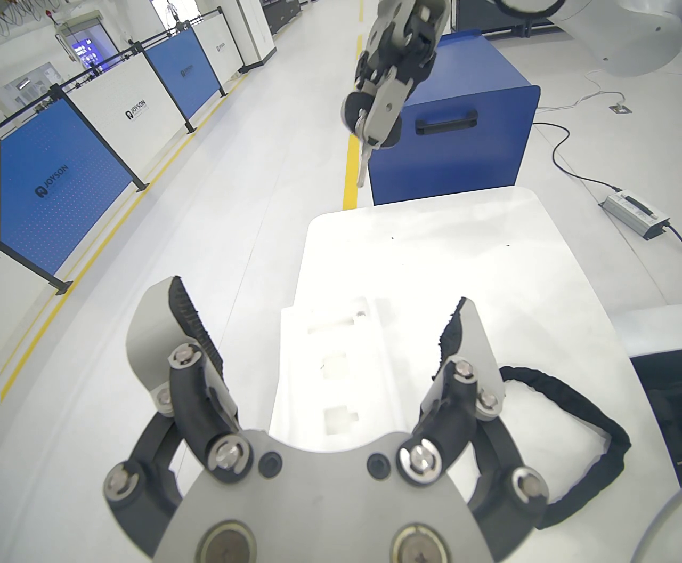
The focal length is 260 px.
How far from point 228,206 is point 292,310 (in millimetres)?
1906

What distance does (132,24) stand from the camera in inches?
144.10

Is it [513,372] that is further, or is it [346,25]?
[346,25]

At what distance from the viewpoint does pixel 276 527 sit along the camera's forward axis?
0.162 ft

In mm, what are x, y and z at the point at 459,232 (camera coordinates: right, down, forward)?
(318, -128, 603)

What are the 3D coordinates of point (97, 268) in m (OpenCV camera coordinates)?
(-2.065, -0.159, 2.200)

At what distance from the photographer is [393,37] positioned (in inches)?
7.34

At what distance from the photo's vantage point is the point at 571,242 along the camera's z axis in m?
1.142

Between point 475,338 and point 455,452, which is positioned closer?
point 455,452

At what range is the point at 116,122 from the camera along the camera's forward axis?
8.812 ft

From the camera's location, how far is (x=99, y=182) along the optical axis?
8.153 feet

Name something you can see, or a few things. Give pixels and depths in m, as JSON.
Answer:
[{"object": "key", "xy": [364, 159], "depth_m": 0.237}]

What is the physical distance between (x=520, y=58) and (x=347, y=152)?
87.27 inches

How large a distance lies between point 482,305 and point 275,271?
123.6 cm

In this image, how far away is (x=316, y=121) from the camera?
8.835 feet

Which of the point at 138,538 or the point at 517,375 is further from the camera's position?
the point at 517,375

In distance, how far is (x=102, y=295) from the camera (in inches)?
75.49

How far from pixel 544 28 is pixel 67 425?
233.63 inches
